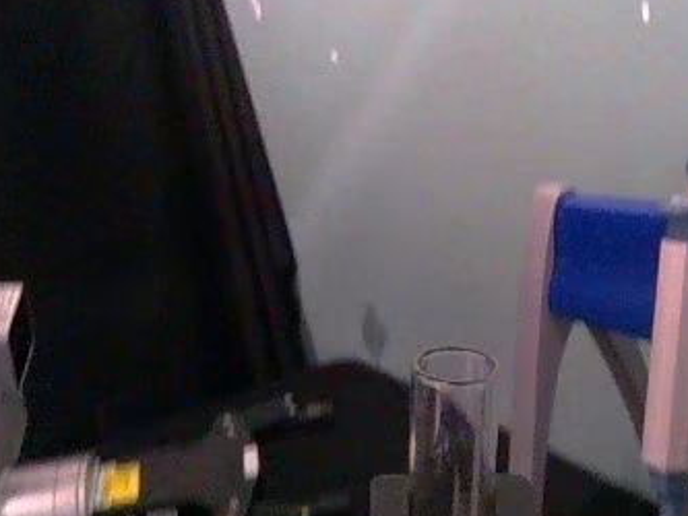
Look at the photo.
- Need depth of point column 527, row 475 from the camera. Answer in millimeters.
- About 473 mm.
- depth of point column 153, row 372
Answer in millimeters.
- About 1116 mm.
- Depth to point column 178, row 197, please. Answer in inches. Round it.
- About 44 in.
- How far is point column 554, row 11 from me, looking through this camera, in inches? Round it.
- About 22 in.
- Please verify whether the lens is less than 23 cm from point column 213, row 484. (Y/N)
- N.
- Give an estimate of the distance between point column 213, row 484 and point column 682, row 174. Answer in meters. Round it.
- About 0.35 m.
